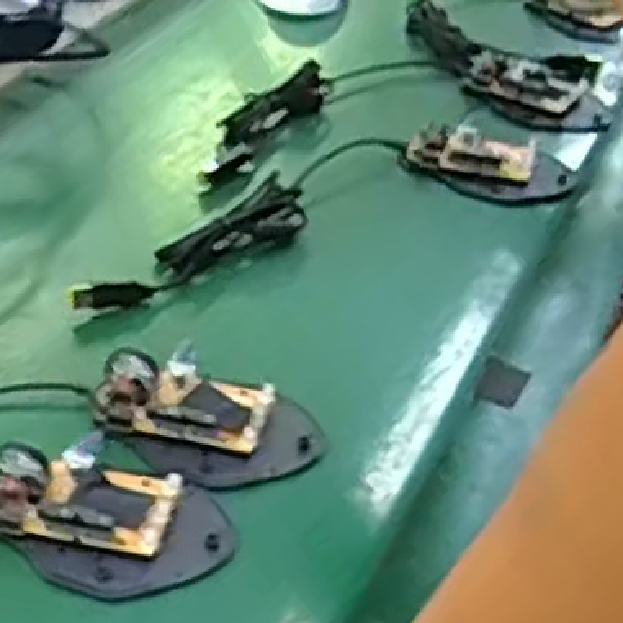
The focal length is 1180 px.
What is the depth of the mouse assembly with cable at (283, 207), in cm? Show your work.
Opposite edges: (70, 296), (572, 169)
Real size ≈ 31.5 cm
Size in the image = √((572 - 70)² + (296 - 169)²) = 518 px
Depth = focal length · real size / size in the image = 1180 · 31.5 / 518 = 71.8 cm
